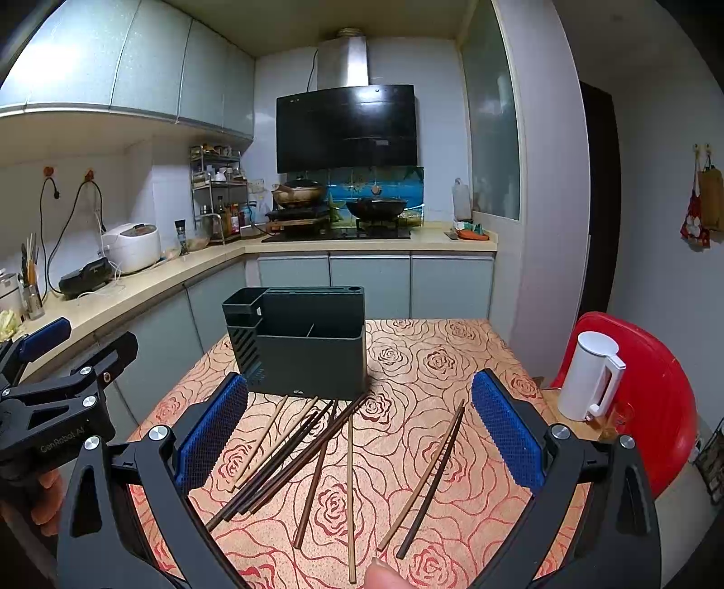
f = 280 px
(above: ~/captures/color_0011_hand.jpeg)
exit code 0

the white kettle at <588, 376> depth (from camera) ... 0.515 m
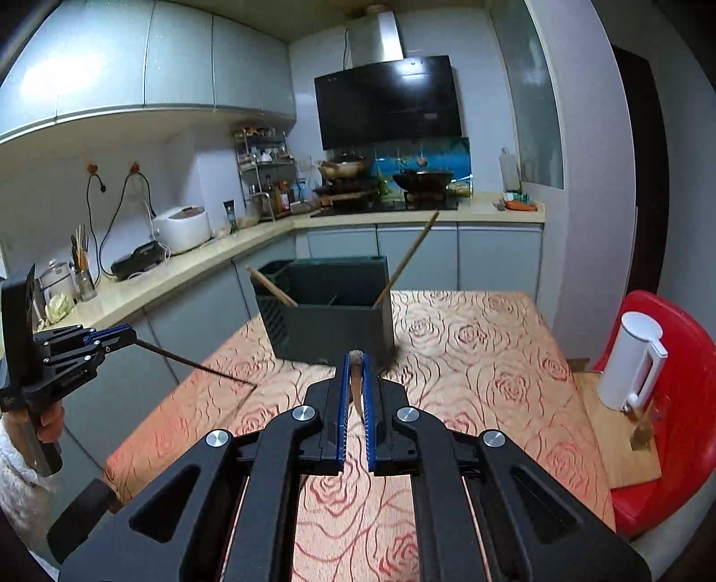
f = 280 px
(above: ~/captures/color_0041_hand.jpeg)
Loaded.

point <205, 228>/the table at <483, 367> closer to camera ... the table at <483, 367>
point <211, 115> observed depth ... 1.048 m
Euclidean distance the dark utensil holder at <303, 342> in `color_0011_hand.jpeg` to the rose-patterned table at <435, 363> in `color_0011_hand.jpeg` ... 0.257 m
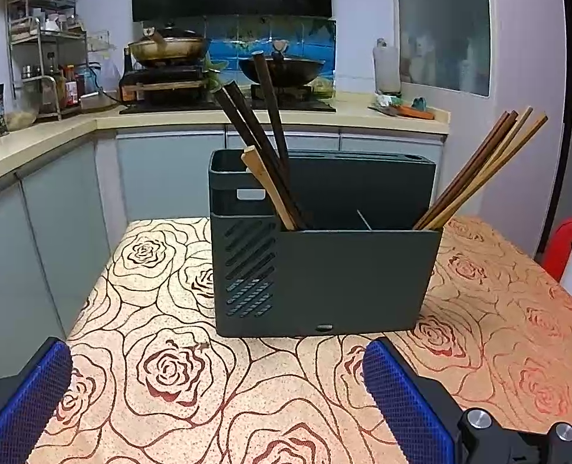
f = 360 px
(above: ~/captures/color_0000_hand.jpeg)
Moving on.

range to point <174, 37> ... 1.146 m
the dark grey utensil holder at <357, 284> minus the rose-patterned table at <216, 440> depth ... 0.095 m
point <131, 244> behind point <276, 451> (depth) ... 0.272 m
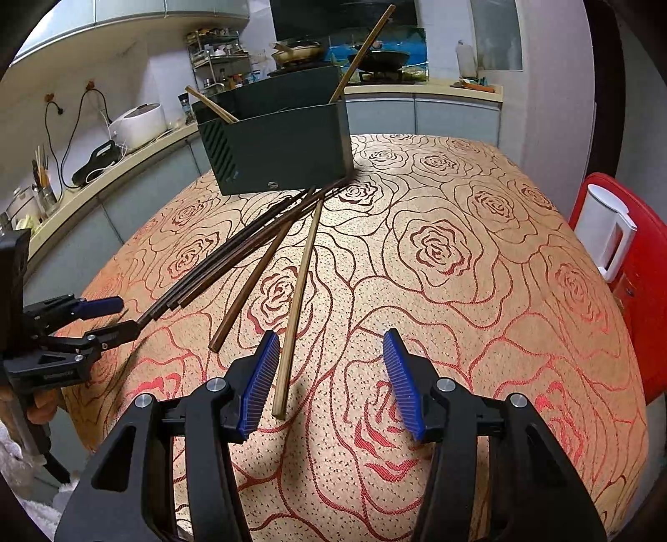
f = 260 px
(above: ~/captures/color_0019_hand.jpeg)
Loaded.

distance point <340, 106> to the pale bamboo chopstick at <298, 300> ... 0.244 m
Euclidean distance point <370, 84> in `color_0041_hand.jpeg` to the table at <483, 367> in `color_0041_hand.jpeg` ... 1.626 m
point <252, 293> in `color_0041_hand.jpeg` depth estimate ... 1.122 m
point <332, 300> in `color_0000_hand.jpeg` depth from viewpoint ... 0.331 m
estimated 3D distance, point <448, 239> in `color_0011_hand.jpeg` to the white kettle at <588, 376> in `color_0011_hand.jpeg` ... 0.873 m
